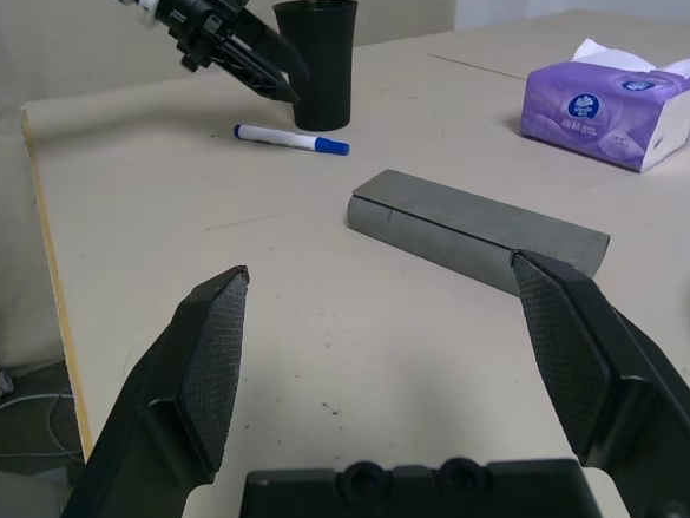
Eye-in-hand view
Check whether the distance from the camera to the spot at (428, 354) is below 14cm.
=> nope
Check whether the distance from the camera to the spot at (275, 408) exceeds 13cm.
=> yep
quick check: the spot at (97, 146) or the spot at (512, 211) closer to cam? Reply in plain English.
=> The spot at (512, 211), it seems.
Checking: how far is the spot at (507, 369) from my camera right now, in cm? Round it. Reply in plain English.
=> It's about 23cm away.
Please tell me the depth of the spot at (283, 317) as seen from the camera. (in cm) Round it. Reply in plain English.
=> Maybe 26cm.
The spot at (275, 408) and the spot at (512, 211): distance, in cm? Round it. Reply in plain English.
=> approx 19cm
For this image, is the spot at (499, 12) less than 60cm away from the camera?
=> nope
